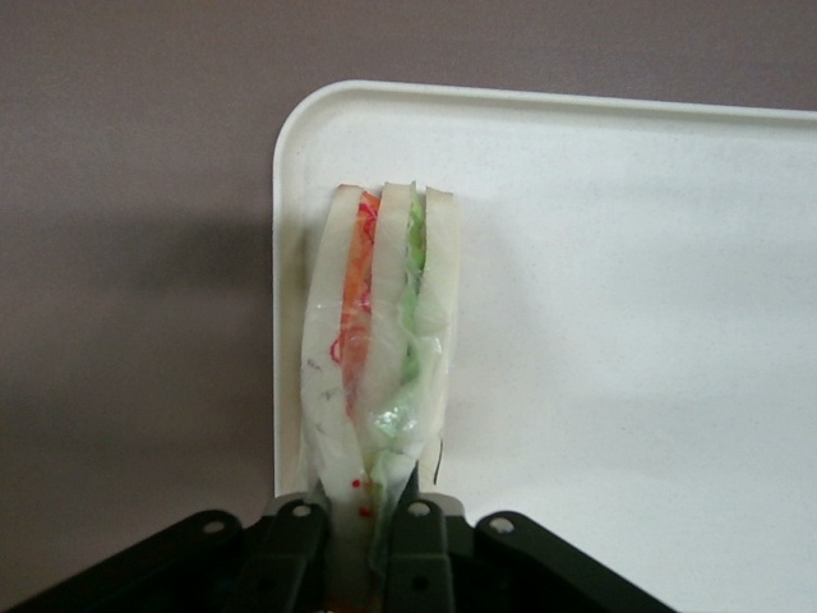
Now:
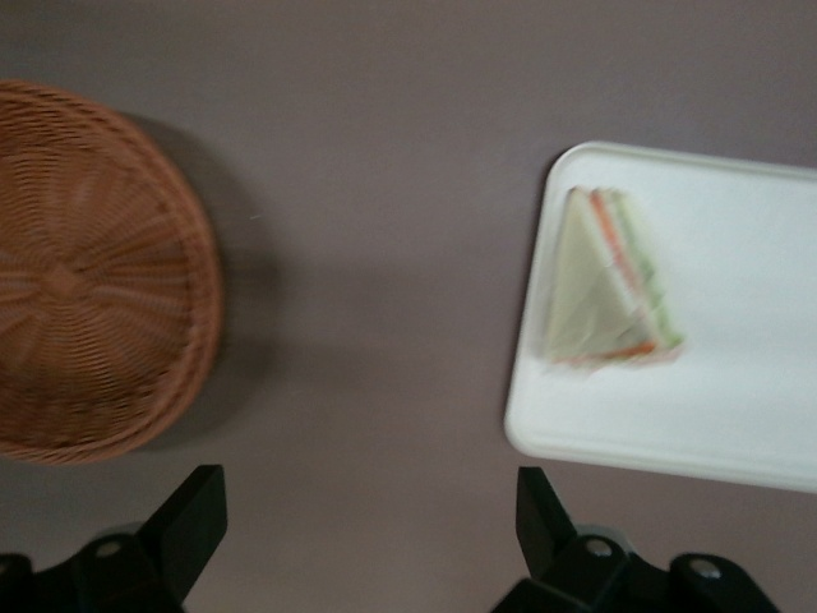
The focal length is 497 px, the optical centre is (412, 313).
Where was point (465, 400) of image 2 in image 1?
hidden
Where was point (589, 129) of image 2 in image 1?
[352, 57]
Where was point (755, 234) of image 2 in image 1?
[689, 234]
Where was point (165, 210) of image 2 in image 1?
out of view
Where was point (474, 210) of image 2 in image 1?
[161, 231]
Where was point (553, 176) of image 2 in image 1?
[293, 156]
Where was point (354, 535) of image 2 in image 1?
out of view
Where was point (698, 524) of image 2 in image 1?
out of view
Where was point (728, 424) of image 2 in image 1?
[671, 564]
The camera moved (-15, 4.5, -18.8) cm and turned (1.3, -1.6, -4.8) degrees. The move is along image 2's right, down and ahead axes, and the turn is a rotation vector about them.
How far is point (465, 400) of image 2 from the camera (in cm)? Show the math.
In image 1: hidden, so can't triangulate
Depth ≈ 43.6 cm
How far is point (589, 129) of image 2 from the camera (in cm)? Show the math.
In image 1: (352, 57)
Lens distortion: small
Corrected for the turn = (352, 57) rotated by (-1.3, 1.6, 4.8) degrees = (387, 68)
Disparity in x = 387 − 589 = -202 px
Pixels from centre = 387 − 412 = -25 px
Depth = (focal length × move right − pixels from centre × move ahead) / disparity = (497 × (-15) − (-25) × (-18.8)) / (-202) = (-7455 − 470) / (-202) = -7925 / (-202) = 39.2 cm
